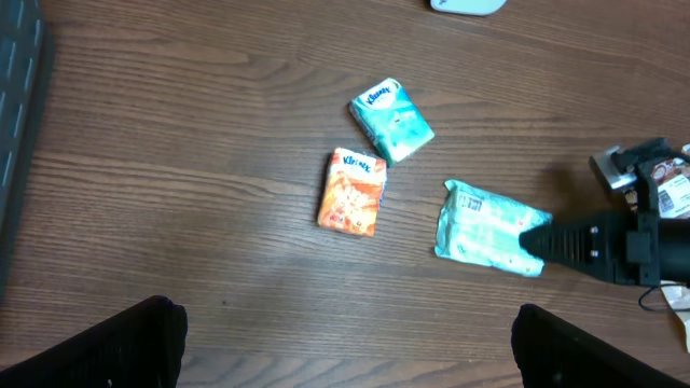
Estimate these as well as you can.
Along the viewing axis, the point at [362, 263] lies beyond the point at [588, 349] by 27.5 cm.
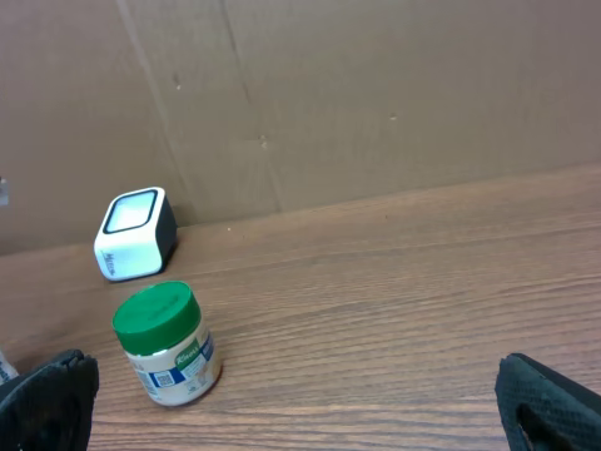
Along the viewing axis, the point at [8, 87] lies beyond the point at [403, 214] by 8.5 cm.
